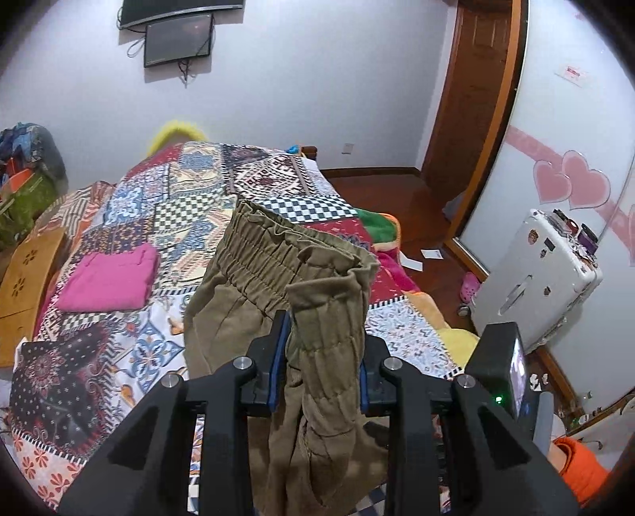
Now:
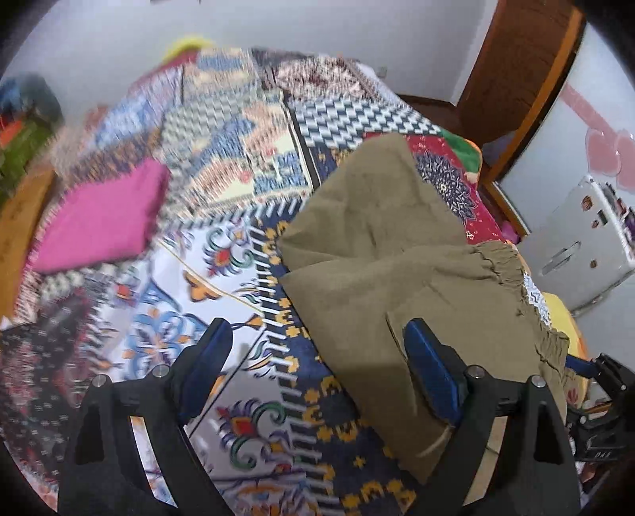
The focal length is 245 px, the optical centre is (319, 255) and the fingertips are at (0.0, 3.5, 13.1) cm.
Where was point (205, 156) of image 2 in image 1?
[182, 248]
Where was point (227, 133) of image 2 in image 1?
[196, 232]
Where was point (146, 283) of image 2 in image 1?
[145, 323]
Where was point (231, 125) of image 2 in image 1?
[199, 224]
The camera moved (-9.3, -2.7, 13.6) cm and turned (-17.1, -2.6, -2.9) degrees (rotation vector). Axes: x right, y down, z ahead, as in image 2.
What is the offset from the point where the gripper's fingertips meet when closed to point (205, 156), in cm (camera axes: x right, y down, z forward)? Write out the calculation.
Same point in image 1: (182, 248)
Lens distortion: too large to triangulate
Depth ≈ 23.1 cm
Right of the camera ≈ -12.4 cm
Down from the camera ≈ -10.8 cm
Offset = (right, down, depth) - fingertips = (-12.4, -10.8, 23.1) - (0.0, 3.5, 13.1) = (-12.4, -14.3, 10.0) cm
Is that point where the fingertips would close? no
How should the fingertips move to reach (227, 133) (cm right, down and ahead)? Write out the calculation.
Same point in image 1: (196, 232)
Lens distortion: too large to triangulate
Depth ≈ 24.9 cm
Right of the camera ≈ -10.8 cm
Down from the camera ≈ -14.4 cm
Offset = (right, down, depth) - fingertips = (-10.8, -14.4, 24.9) - (0.0, 3.5, 13.1) = (-10.8, -17.9, 11.8) cm
Is that point where the fingertips would close? no
